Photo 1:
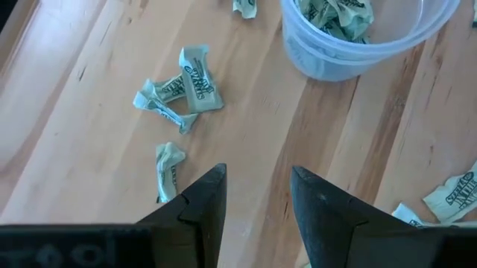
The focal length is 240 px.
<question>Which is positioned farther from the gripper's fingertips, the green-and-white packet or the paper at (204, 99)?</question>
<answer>The green-and-white packet.</answer>
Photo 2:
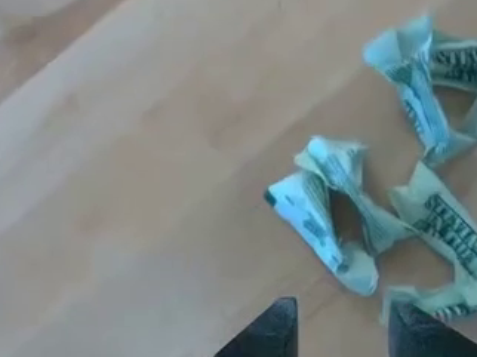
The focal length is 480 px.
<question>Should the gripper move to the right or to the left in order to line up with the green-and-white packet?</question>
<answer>Right.</answer>
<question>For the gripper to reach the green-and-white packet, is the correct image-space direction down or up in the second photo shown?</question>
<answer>Up.</answer>
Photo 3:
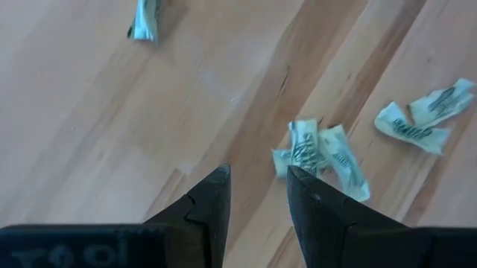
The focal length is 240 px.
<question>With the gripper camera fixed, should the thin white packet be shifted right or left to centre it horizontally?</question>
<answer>Left.</answer>
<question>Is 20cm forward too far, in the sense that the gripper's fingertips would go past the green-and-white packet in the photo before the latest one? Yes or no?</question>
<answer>Yes.</answer>
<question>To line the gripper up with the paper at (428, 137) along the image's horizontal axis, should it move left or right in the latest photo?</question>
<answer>Right.</answer>
